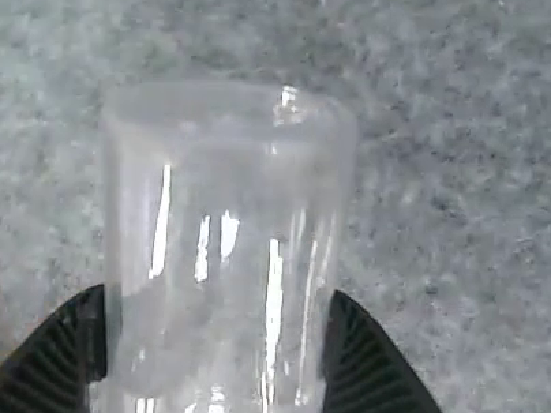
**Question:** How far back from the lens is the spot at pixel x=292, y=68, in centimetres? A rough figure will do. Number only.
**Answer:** 17

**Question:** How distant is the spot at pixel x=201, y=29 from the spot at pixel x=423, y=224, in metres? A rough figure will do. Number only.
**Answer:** 0.08

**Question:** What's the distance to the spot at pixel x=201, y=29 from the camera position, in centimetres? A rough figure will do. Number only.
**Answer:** 17

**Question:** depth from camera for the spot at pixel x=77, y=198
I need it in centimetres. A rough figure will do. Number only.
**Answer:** 19

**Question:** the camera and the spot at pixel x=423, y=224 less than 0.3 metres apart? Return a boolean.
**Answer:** True

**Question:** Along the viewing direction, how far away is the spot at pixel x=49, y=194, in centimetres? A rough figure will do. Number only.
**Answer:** 19

